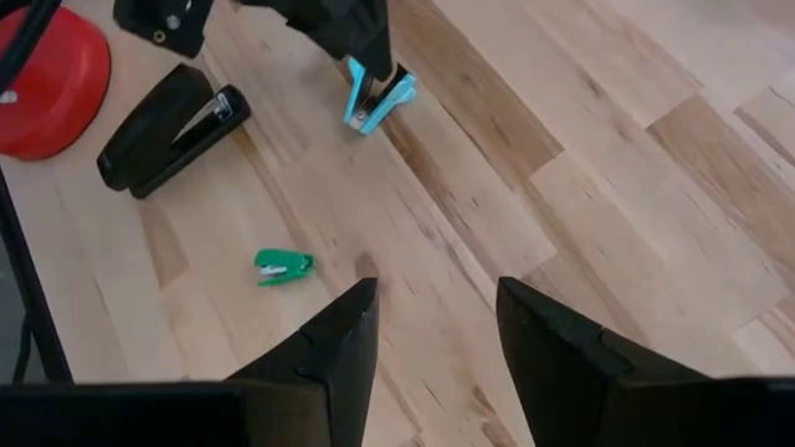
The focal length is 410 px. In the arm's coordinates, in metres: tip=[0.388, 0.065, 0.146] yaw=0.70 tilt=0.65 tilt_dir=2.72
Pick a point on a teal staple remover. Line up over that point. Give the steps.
Teal staple remover: pixel (370, 106)
Going straight down, the gripper lands at: (498, 304)
Offset right in the picture ≈ -0.081 m
Offset up in the picture ≈ 0.139 m
Picture right, in the arm's axes = (cos(yaw), sin(yaw)) = (cos(0.70), sin(0.70)) = (0.765, 0.644)
Picture up, in the arm's axes = (-sin(yaw), cos(yaw)) = (-0.644, 0.765)
Move = offset right × picture right + offset up × picture up = -0.081 × (0.765, 0.644) + 0.139 × (-0.644, 0.765) = (-0.151, 0.054) m
Goal = tip + move = (0.388, 0.065) + (-0.151, 0.054) = (0.237, 0.119) m
Length of the move = √((-0.151)² + 0.054²) = 0.160 m
Lined up before the move (within 0.02 m)? 0.160 ≥ 0.02, so no
